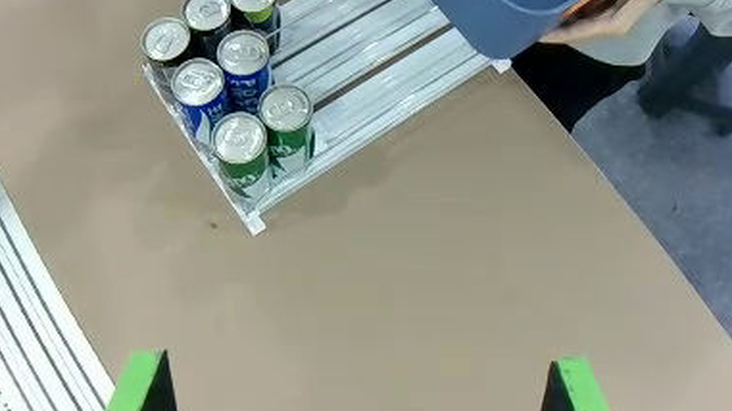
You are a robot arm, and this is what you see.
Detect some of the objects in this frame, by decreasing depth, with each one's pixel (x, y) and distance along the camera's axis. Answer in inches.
- black soda can: [166, 45]; 27.2 in
- green soda can: [285, 112]; 25.7 in
- green soda can: [241, 150]; 25.1 in

